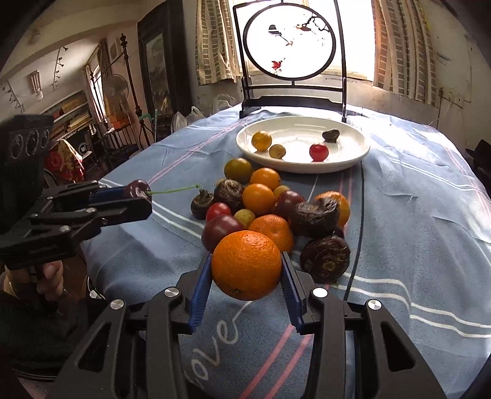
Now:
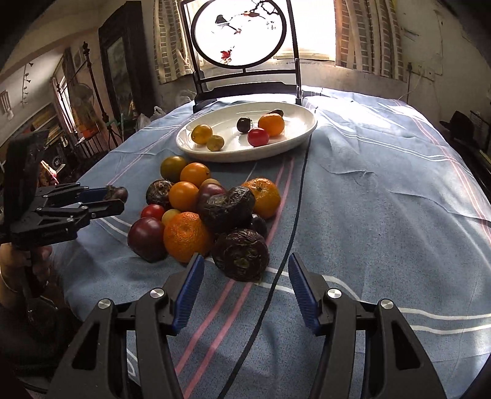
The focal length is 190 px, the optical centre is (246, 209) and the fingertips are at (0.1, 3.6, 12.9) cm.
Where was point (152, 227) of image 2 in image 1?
[233, 225]
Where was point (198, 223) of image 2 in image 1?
[286, 226]
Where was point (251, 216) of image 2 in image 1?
[335, 225]
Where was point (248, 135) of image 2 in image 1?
[310, 149]
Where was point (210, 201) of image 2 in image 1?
[303, 207]
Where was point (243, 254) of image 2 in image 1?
[333, 257]
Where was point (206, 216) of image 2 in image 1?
[301, 221]
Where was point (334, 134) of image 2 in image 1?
[382, 157]
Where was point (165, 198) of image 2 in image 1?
[237, 198]
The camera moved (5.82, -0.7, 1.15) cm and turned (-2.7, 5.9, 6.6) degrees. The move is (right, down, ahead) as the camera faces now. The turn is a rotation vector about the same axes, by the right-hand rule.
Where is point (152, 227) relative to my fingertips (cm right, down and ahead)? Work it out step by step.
Match in image 1: (233, 225)
Lens distortion: too large to triangulate
Depth by eye ≈ 15.7 cm
Right of the camera ≈ -8.6 cm
Down from the camera ≈ 1.7 cm
From the fingertips = (right, down, depth) - fingertips = (-8.6, 1.7, 15.7) - (0.1, 3.6, 12.9) = (-8.7, -1.9, 2.8) cm
Between the fingers? no
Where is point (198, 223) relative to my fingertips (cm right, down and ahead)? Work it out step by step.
Match in image 1: (286, 226)
Lens distortion: small
Corrected for the turn = (286, 226) rotated by (2.7, -5.9, -6.6) degrees = (267, 213)
Disparity in x = 267 - 198 = 69 px
Pixels from centre = 267 - 246 = 21 px
Depth = (focal length × move right - pixels from centre × move ahead) / disparity = (190 × 5.82 - 21 × 1.15) / 69 = (1105.8 - 24.15) / 69 = 1081.65 / 69 = 15.7 cm
Right of the camera = (x - centre x) × depth / focal length = (198 - 246) × 15.7 / 190 = -4.0 cm
Down from the camera = (y - centre y) × depth / focal length = (223 - 209) × 15.7 / 190 = 1.2 cm
From the fingertips = (right, down, depth) - fingertips = (-4.0, 1.2, 15.7) - (0.1, 3.6, 12.9) = (-4.1, -2.4, 2.8) cm
Between the fingers? no
